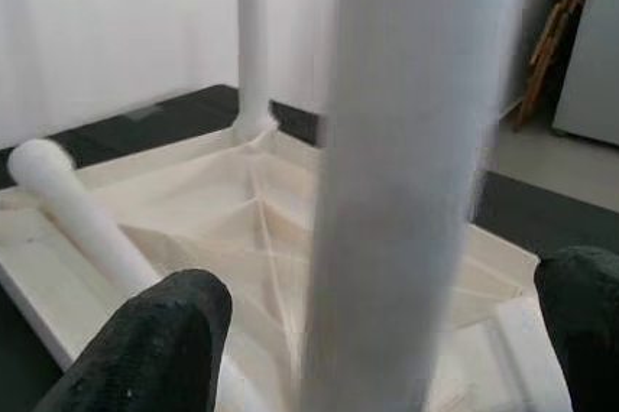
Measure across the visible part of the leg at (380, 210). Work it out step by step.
Actual size ≈ 2.6 cm
Edge pixels: (317, 204), (465, 219)
Size in pixels = sqrt((465 - 317)^2 + (219 - 204)^2) = 149 px
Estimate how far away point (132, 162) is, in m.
0.56
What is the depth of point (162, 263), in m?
0.46
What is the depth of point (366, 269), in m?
0.10
